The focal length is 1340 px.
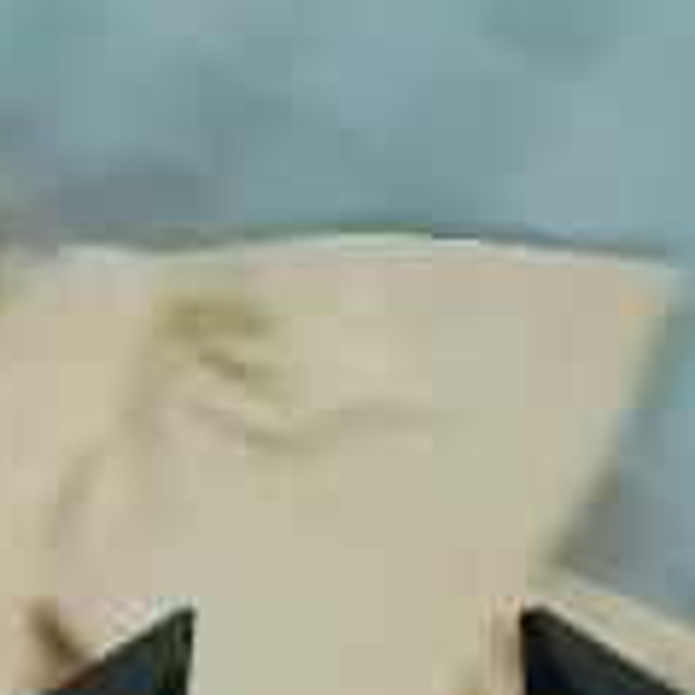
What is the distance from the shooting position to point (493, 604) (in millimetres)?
369

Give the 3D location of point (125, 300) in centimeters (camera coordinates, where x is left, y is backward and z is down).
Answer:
(6.4, -38.5, -1.3)

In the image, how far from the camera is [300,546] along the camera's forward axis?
374mm

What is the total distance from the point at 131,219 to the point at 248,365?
0.296 ft

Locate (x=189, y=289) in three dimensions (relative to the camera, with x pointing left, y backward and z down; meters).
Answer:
(0.046, -0.387, -0.017)

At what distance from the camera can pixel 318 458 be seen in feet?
1.237

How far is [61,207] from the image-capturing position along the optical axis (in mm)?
459

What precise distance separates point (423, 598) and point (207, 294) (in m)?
0.106

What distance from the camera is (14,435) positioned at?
0.382 metres

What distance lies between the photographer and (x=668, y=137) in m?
0.375

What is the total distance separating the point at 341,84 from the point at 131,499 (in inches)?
5.61

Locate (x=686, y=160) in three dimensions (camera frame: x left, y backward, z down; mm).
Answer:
(-94, -374, -52)

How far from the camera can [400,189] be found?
1.339ft

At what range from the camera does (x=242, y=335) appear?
38.5 centimetres

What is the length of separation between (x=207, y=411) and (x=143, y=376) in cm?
2.1

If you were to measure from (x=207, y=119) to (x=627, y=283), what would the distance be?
0.148 m

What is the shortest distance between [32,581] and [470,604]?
12.3 cm

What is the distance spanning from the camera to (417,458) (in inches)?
14.75
